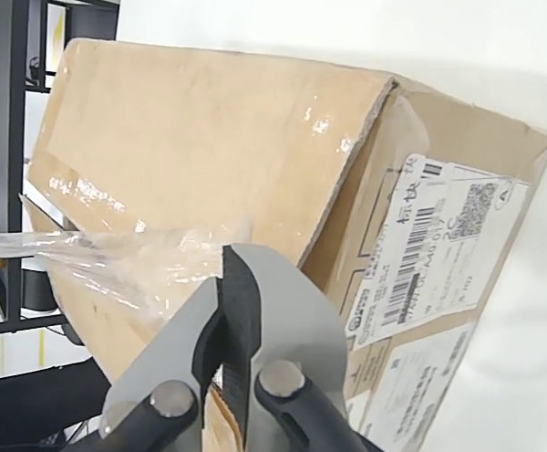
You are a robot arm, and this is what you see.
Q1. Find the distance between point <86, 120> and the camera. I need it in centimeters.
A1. 29 centimeters

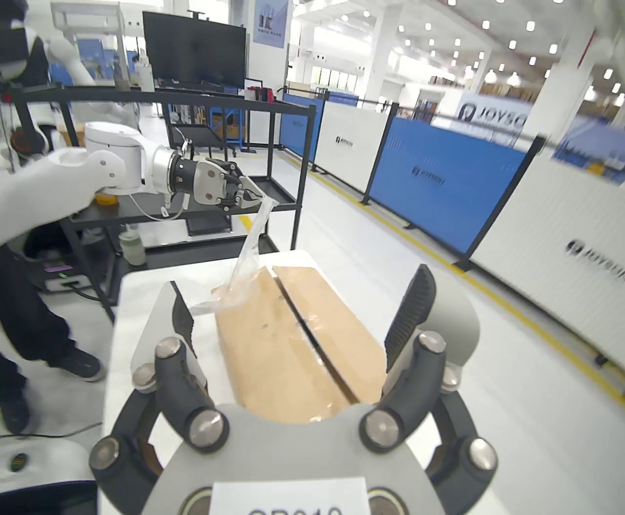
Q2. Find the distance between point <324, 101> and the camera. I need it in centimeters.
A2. 323 centimeters

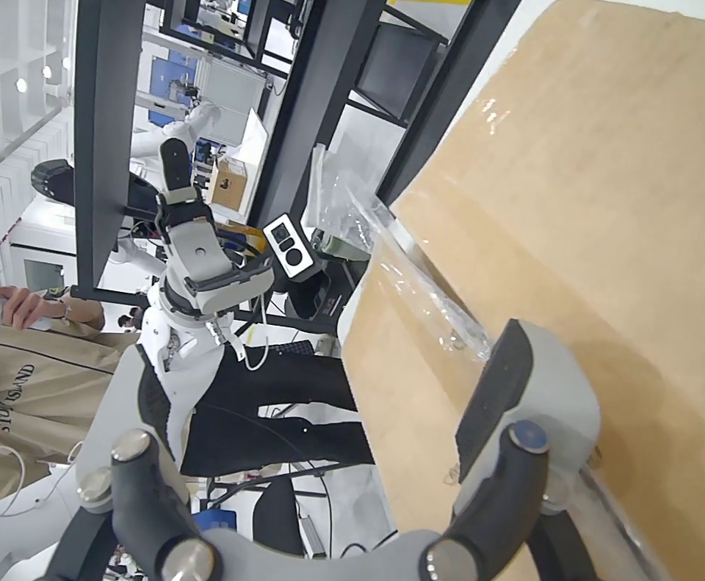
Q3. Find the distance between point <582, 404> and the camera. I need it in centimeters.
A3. 8 centimeters

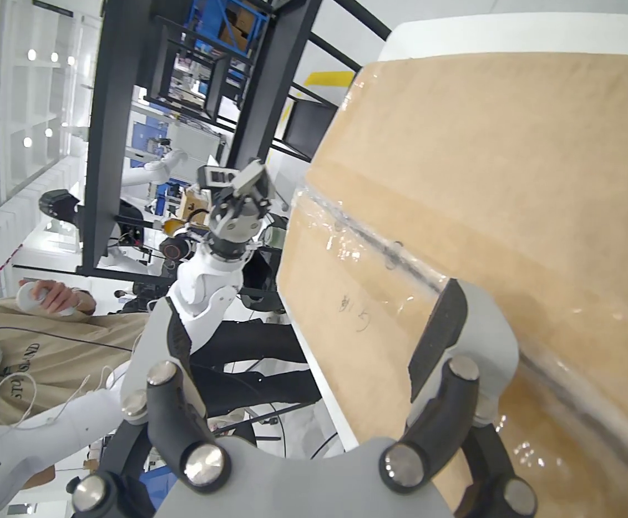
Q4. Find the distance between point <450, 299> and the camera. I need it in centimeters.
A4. 9 centimeters

